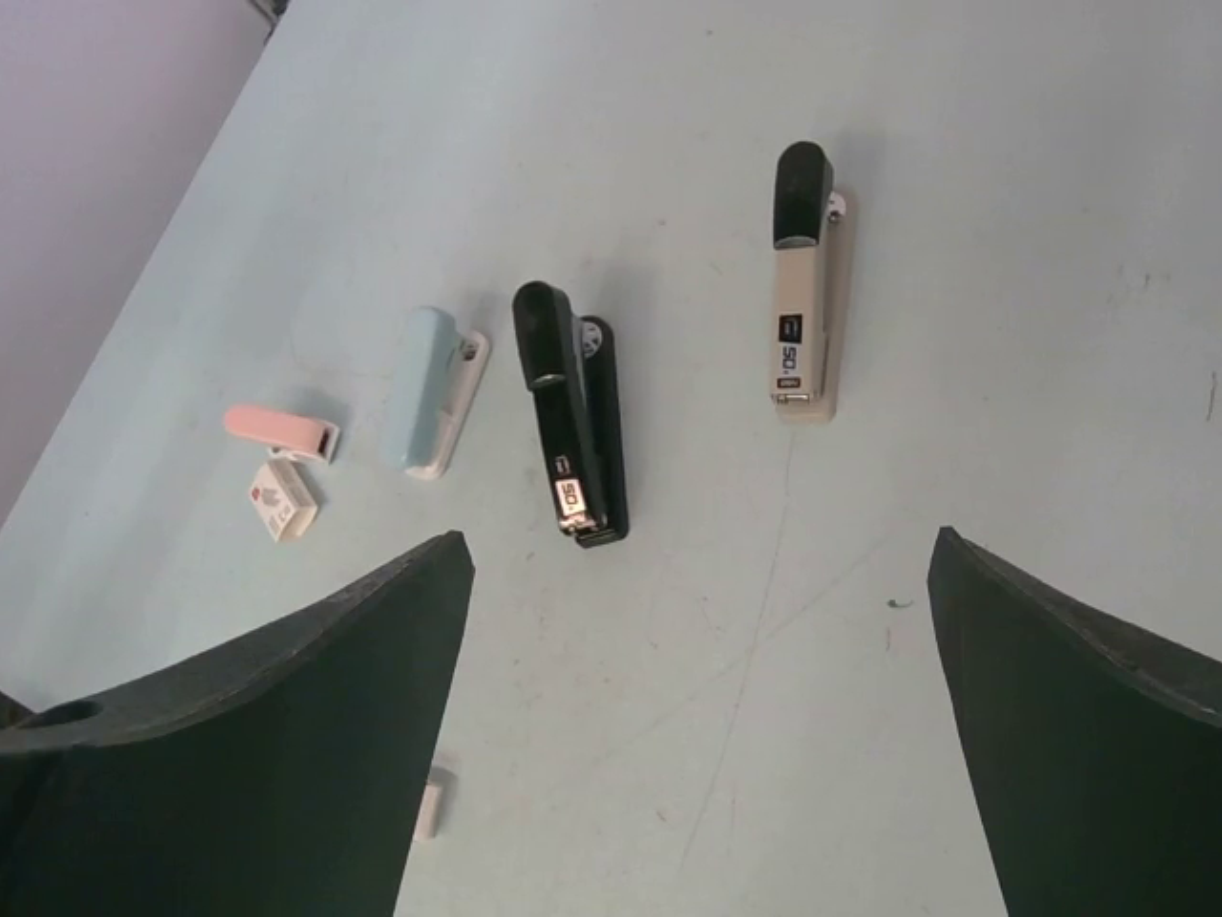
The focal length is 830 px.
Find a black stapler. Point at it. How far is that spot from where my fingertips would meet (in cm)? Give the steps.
Where the fingertips would meet: at (696, 552), depth: about 14.9 cm
Black stapler: at (569, 409), depth: about 45.8 cm
Ahead = object depth - fingertip depth = 45.8 - 14.9 = 30.9 cm
Right of the fingertips: about -7.4 cm
Down from the fingertips: about -4.4 cm
Distance = sqrt(ahead^2 + right^2 + down^2) = sqrt(30.9^2 + (-7.4)^2 + (-4.4)^2) = 32.1 cm
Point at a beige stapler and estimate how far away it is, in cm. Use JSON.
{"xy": [800, 287], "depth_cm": 43.9}
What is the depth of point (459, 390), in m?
0.555
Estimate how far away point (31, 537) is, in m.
0.674
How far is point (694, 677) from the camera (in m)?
0.434
